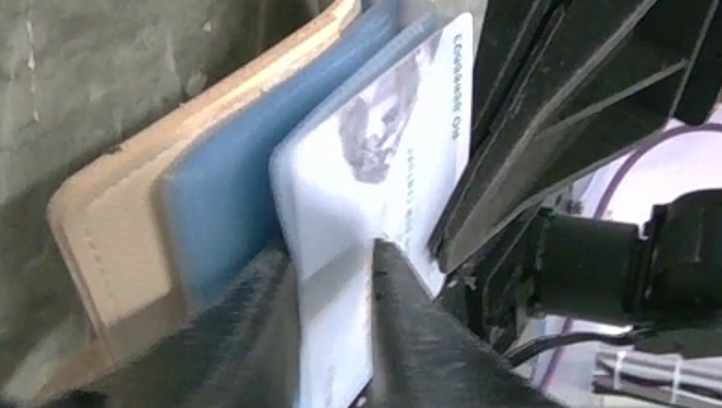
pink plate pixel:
No pink plate in this image.
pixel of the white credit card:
(372, 137)
